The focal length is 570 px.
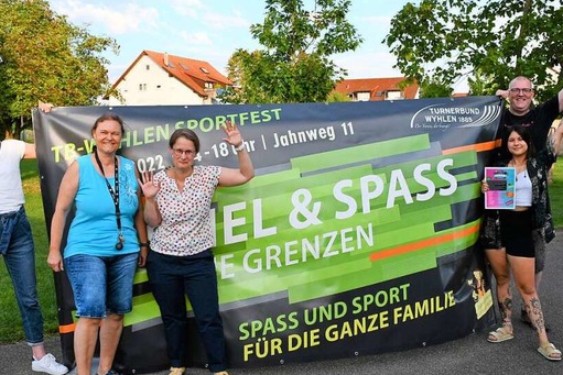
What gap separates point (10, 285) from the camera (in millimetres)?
6478

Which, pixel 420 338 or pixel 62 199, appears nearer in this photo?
pixel 62 199

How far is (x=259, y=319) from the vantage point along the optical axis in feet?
13.9

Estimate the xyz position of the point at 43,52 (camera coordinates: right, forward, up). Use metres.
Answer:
(-7.32, 17.17, 4.17)

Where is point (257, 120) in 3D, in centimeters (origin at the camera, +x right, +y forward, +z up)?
(-19, 437, 52)

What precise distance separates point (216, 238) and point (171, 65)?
6312 cm

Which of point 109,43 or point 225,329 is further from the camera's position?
point 109,43

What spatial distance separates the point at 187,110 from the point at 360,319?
2.10 metres

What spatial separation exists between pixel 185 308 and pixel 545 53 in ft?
30.7

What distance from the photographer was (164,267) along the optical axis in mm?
3824

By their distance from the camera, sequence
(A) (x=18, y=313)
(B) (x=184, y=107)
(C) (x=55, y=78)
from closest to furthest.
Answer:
(B) (x=184, y=107), (A) (x=18, y=313), (C) (x=55, y=78)

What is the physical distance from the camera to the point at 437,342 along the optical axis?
15.3 ft

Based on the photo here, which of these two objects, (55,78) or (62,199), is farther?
(55,78)

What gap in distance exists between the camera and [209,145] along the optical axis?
14.1 ft

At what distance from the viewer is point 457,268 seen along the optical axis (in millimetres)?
4740

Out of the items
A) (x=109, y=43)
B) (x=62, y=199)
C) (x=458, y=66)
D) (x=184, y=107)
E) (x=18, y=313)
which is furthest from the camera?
(x=109, y=43)

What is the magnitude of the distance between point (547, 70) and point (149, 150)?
32.2ft

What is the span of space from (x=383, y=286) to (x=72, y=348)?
2.43 m

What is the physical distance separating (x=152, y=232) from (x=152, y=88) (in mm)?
60082

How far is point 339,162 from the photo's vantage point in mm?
4464

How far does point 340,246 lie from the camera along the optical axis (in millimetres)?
4435

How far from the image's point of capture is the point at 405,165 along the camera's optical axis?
4619 millimetres

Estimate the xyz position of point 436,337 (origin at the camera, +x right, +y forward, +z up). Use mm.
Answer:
(1263, 4650, -1221)
